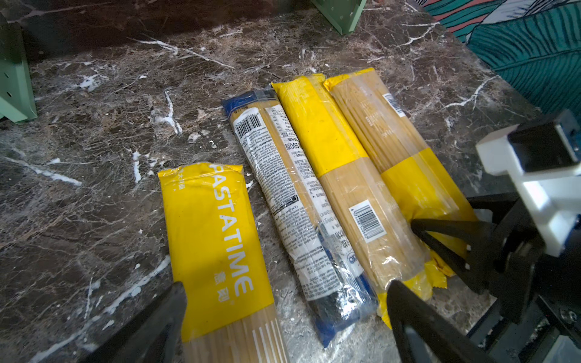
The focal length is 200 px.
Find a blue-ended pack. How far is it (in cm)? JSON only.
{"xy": [337, 291], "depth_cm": 18.2}
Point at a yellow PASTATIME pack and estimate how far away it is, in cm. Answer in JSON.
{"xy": [218, 266], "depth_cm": 18.2}
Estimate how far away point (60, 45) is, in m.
0.291
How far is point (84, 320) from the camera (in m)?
0.175
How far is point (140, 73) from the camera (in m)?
0.292
